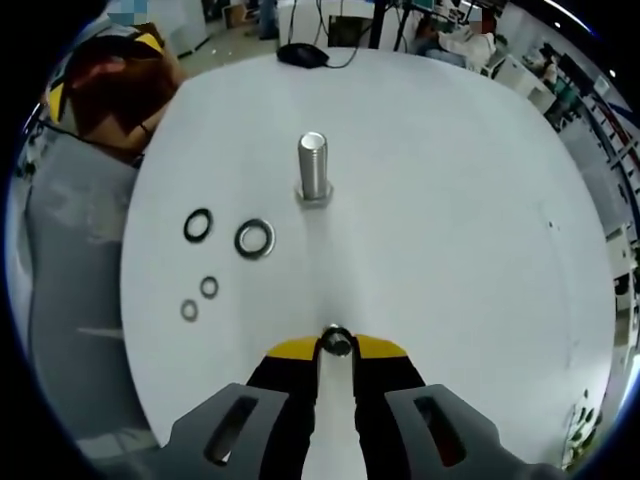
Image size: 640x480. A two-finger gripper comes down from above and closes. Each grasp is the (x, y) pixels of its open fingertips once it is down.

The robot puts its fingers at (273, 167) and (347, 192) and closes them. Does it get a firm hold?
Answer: Yes

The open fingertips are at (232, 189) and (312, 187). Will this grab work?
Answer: No

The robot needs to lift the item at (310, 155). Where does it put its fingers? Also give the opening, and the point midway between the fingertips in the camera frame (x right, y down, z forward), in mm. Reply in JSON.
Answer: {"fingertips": [[285, 172], [341, 171]], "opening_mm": 41, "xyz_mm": [-10, -53, 150]}

